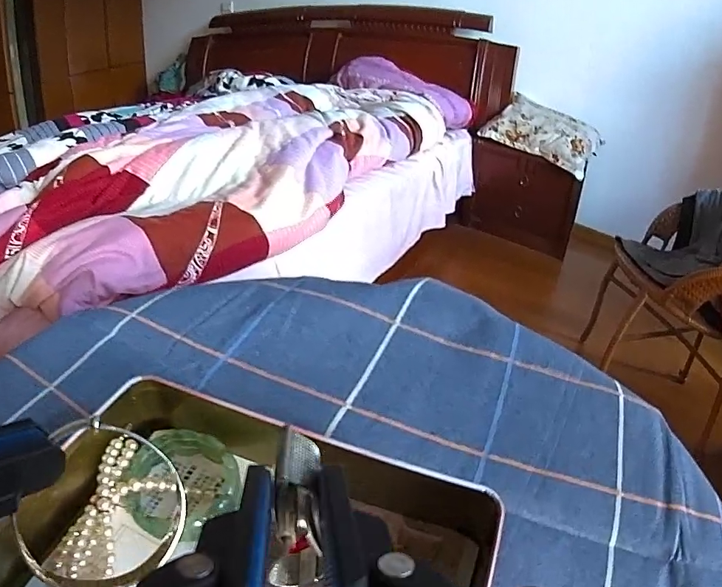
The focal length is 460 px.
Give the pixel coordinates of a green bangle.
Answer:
[213,473]

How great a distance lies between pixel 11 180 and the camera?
3.047ft

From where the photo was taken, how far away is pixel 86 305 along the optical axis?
20.70 inches

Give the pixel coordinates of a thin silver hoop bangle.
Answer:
(102, 511)

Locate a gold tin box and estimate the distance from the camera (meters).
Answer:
(479, 511), 0.182 meters

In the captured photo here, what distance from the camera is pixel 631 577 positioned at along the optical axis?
0.572ft

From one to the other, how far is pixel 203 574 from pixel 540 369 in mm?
292

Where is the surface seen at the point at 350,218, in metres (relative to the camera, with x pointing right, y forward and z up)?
(-0.022, 1.027, 0.172)

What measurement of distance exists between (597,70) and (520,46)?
397 millimetres

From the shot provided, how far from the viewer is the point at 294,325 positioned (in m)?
0.33

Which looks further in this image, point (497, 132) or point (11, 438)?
point (497, 132)

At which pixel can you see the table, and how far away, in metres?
(449, 363), 0.310 metres

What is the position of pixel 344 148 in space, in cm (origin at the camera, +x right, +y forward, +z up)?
(-3.1, 104.3, 34.5)

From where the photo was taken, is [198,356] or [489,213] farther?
[489,213]

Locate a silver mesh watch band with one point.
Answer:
(294, 465)

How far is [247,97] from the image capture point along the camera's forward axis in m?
1.47

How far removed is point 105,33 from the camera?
2562 mm

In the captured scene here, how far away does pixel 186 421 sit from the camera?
0.22m

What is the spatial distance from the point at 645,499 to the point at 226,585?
25.9cm

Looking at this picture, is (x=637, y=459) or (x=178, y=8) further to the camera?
(x=178, y=8)

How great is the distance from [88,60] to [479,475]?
11.573ft

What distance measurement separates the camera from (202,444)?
0.21m
